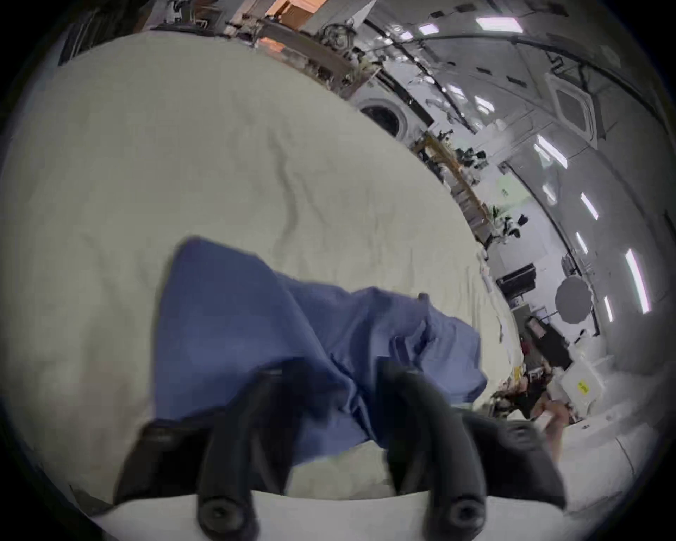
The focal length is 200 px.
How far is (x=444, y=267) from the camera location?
361 mm

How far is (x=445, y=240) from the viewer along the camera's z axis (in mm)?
432

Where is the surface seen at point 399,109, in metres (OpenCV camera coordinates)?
(0.435, -1.154, 1.082)

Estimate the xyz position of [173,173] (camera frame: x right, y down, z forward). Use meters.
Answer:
(-0.141, -0.084, 0.120)

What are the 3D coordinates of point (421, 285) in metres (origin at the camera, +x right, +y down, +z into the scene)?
(0.122, 0.021, 0.278)

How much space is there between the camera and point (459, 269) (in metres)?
0.419

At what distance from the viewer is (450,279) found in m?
0.362

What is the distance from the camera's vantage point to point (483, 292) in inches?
20.05

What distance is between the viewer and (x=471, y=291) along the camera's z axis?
427 mm

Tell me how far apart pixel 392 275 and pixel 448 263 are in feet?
0.700

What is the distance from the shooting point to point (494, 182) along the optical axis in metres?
1.678

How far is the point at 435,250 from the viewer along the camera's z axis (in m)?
0.361

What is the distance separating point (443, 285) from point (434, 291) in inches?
1.89

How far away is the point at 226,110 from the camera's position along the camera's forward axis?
17.7 cm
